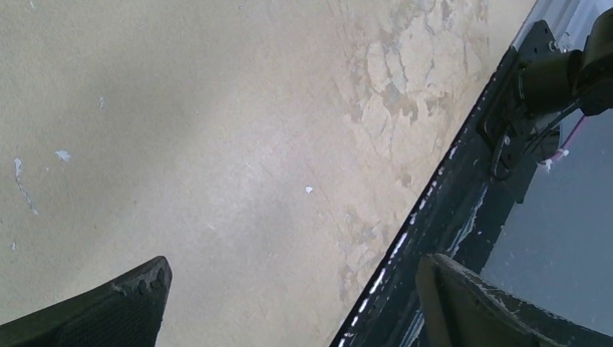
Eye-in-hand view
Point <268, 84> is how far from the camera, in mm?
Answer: 319
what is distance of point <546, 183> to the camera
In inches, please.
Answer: 20.6
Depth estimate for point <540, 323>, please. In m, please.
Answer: 0.085
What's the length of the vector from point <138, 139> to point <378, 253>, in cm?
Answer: 21.4
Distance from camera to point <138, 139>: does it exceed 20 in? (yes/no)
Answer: No.
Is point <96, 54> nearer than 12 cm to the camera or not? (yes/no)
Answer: No.
